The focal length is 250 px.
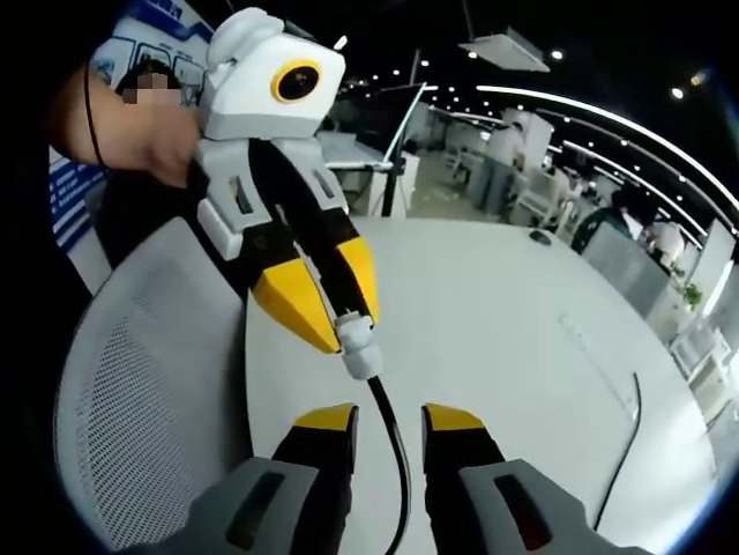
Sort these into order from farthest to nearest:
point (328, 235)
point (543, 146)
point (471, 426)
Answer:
point (543, 146) > point (328, 235) > point (471, 426)

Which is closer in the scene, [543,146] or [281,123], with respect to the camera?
[281,123]

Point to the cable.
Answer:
(402, 463)

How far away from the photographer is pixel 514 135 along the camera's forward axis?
2649 mm

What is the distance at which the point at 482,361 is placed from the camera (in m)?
0.32

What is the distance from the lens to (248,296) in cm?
34.7

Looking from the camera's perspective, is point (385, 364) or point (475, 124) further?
point (475, 124)

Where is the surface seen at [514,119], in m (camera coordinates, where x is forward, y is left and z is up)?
(3.196, -2.459, 3.075)

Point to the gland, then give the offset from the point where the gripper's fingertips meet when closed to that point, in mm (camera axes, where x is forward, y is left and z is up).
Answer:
[360, 353], offset (-11, 13, 30)

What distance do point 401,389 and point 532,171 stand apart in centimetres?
320.3

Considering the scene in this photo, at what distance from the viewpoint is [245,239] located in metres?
0.10

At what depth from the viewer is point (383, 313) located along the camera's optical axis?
368mm

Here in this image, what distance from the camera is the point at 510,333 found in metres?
0.38

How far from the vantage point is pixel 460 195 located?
3754 mm

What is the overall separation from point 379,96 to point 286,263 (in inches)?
32.43

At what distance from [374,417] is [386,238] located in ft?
1.35

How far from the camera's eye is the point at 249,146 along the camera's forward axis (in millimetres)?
113

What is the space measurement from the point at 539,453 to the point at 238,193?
0.39 m

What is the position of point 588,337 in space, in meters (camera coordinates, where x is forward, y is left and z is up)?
(0.396, -0.471, -0.112)
